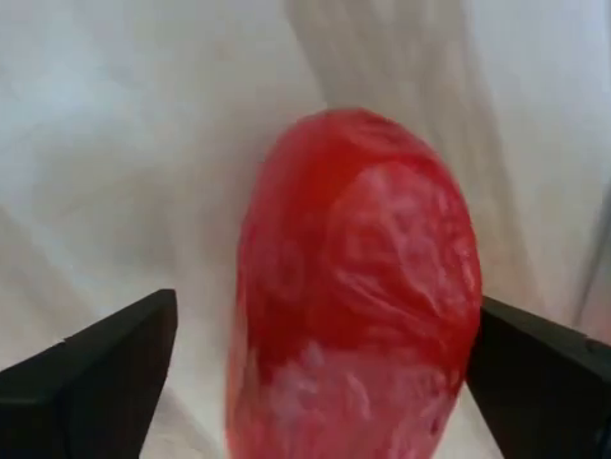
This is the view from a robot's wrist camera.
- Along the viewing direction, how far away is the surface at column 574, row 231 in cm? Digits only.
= 16.2
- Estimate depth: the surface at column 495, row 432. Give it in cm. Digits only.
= 9.0
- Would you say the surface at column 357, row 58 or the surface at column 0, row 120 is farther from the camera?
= surface at column 357, row 58
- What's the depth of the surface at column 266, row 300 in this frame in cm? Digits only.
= 8.2
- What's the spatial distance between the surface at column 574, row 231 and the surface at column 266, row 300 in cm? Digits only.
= 13.6
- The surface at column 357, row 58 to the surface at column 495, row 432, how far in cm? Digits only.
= 9.7
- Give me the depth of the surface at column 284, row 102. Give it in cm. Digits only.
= 11.2
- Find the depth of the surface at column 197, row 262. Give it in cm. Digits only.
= 12.1
